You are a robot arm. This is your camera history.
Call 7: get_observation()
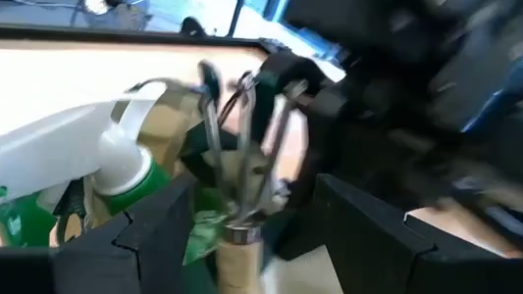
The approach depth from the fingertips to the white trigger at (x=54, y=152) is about 10 mm.
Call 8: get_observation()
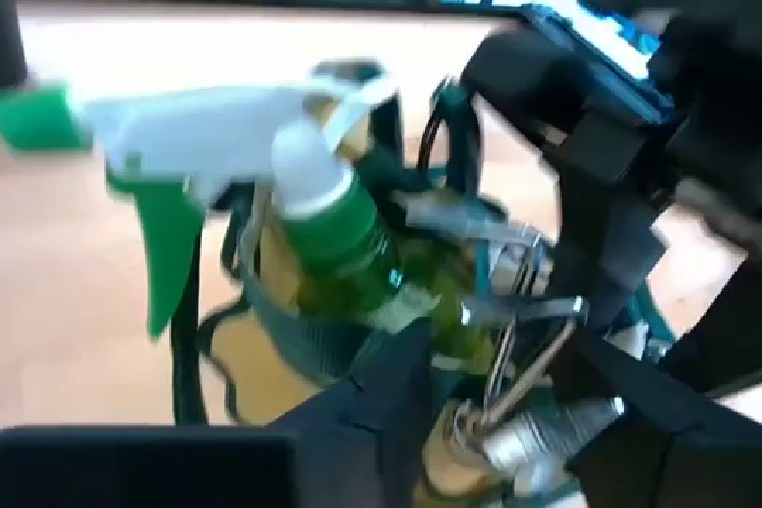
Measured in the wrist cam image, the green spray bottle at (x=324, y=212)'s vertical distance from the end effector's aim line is 27 mm up.
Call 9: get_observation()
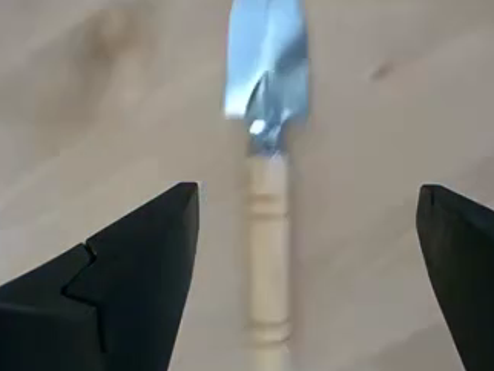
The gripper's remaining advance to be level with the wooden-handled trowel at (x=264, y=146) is 88 mm.
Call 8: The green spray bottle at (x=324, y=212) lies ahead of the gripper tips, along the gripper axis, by 14 mm.
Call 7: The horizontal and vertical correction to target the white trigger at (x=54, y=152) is 72 mm to the left and 8 mm up.
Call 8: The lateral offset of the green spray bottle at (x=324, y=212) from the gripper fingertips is 41 mm to the left.
